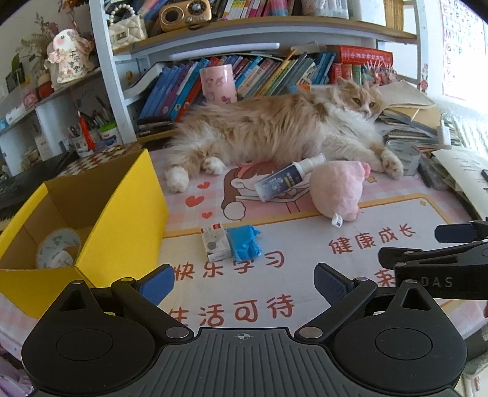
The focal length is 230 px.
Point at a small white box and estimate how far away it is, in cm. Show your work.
Position in the image: (214, 236)
Endpoints: (204, 246), (227, 239)
Apparent size = √((227 - 204)² + (246 - 239)²) = 24 px
Actual size ≈ 3.0 cm
Distance = focal length · actual size / apparent size = 230 · 3.0 / 24 = 28.8 cm
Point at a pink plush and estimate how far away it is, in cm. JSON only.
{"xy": [336, 182], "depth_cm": 26.1}
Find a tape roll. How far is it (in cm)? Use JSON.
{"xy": [407, 152], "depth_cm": 36.9}
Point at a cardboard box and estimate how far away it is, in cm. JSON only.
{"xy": [114, 204], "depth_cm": 19.6}
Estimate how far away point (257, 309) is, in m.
0.215
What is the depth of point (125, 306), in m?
0.072
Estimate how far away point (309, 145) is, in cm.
42.4
